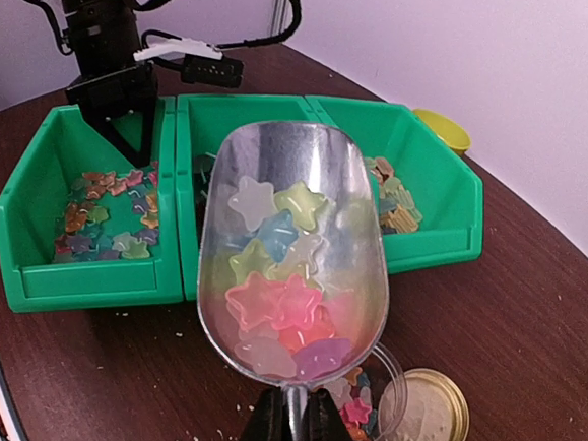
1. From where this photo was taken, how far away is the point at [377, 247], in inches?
4.3 inches
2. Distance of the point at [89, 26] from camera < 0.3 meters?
yes
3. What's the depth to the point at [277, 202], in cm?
11.8 centimeters
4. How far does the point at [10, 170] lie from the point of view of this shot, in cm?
34.0 centimeters
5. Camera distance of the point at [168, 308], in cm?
27.4 centimeters
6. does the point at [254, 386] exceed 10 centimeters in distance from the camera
yes
